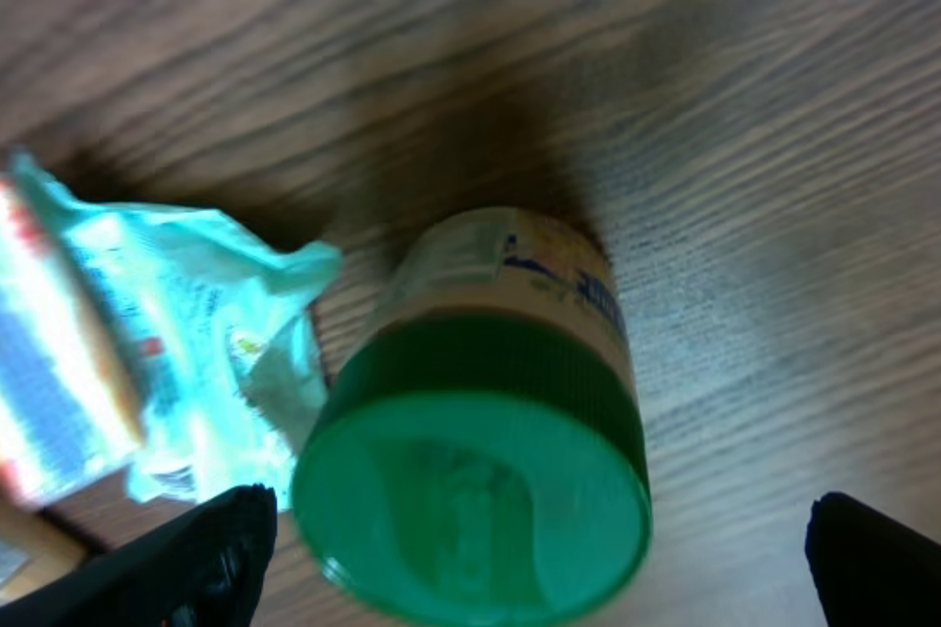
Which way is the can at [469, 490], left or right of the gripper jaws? left
